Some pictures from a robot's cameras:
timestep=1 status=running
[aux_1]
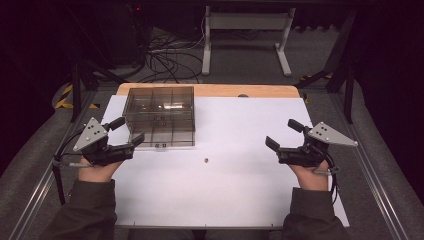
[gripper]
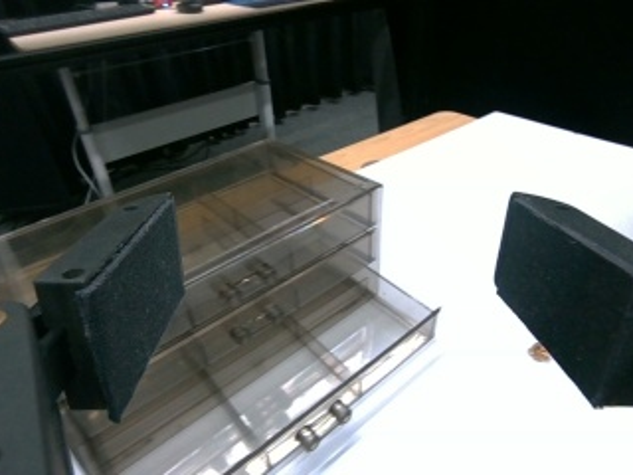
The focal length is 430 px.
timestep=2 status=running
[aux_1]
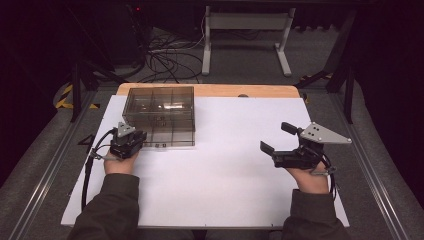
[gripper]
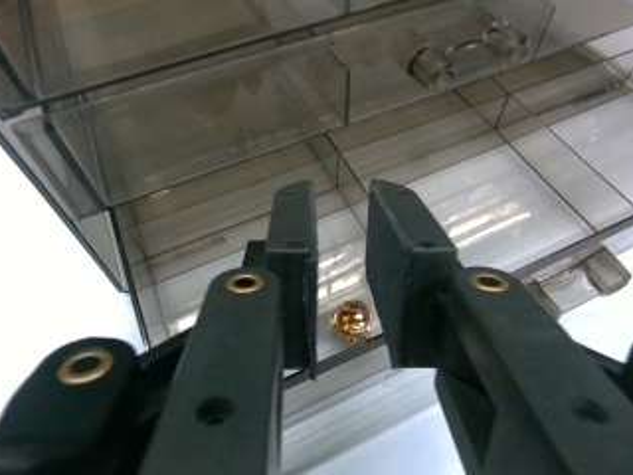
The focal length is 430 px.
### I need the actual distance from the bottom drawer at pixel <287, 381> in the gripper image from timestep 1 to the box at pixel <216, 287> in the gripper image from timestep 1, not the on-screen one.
about 3.8 in

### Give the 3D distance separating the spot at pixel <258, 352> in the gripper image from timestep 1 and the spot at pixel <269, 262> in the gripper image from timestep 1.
about 2.7 in

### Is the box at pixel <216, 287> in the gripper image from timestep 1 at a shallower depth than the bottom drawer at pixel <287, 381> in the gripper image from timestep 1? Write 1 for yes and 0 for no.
1

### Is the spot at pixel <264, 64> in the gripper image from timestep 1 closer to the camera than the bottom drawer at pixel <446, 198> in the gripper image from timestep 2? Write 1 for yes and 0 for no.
0

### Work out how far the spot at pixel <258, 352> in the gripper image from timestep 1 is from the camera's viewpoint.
about 11.2 in

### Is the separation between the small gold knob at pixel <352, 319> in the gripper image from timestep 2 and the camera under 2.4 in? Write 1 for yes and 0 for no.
0

